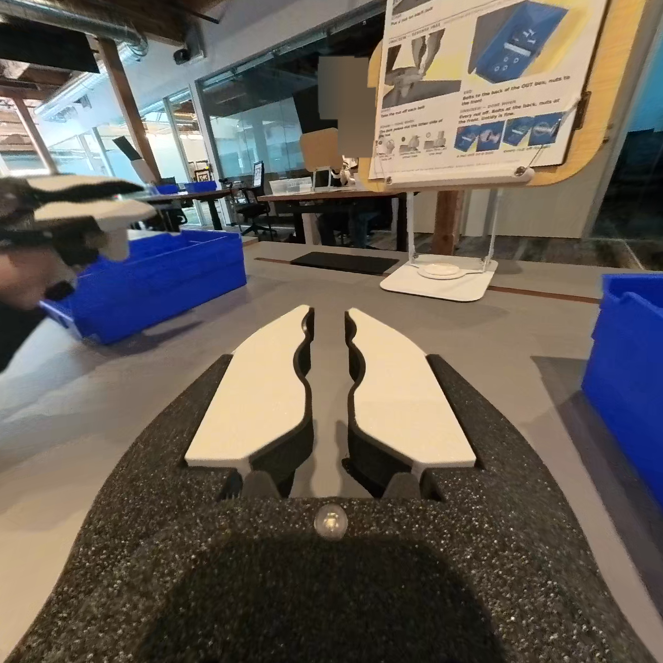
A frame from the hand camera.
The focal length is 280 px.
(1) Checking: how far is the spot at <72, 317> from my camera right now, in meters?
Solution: 0.360 meters
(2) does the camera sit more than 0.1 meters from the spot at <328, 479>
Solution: Yes
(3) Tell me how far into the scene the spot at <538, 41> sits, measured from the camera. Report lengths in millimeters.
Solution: 349 millimeters
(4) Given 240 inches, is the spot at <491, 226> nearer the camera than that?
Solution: Yes
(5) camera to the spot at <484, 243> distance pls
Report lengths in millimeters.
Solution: 3138 millimeters
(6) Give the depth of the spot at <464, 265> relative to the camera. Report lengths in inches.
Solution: 21.6 inches
